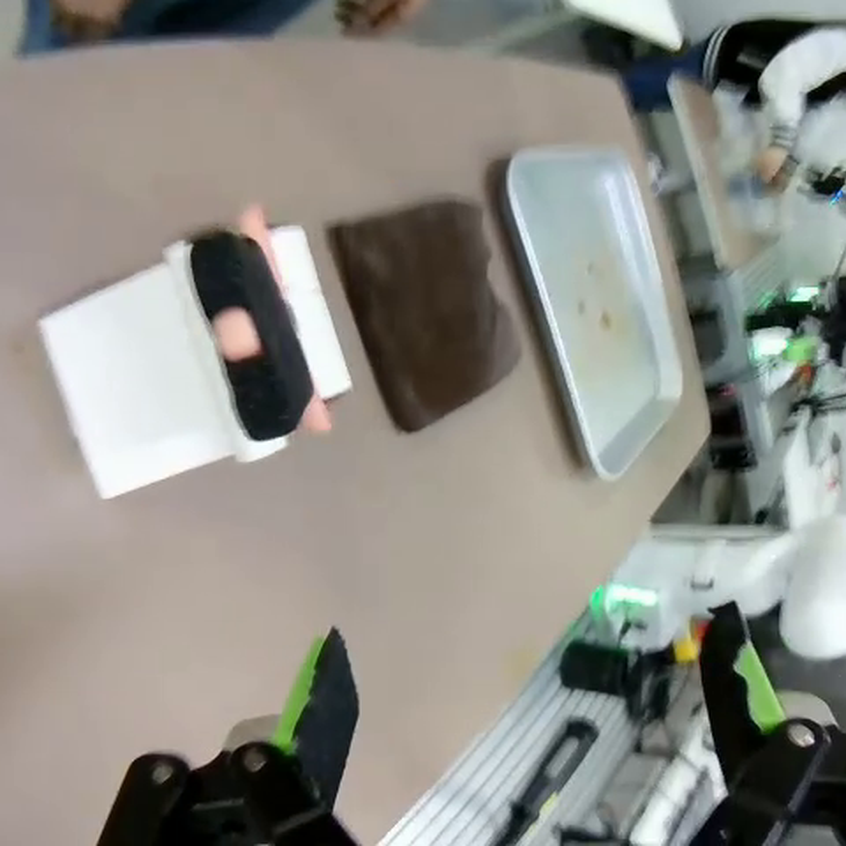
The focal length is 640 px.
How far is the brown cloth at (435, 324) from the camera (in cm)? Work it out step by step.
Actual span ≈ 16.5 cm
Edge pixels: (400, 209), (461, 407)
Span in pixels = √((461 − 400)² + (407 − 209)²) = 207 px
Depth = focal length × actual span ÷ span in pixels = 640 × 16.5 ÷ 207 = 51.0 cm
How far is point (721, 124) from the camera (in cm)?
191.6
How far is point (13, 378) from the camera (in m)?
0.267
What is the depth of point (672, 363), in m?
0.841
